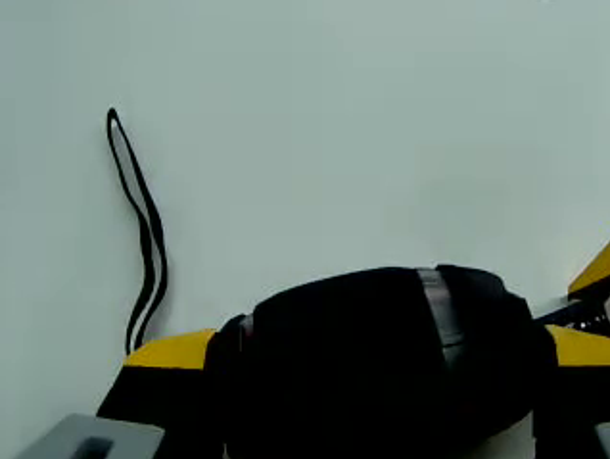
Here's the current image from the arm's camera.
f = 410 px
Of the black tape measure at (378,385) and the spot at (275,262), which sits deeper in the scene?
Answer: spot at (275,262)
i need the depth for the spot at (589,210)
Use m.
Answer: 0.182
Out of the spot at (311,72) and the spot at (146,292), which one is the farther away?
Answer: spot at (311,72)
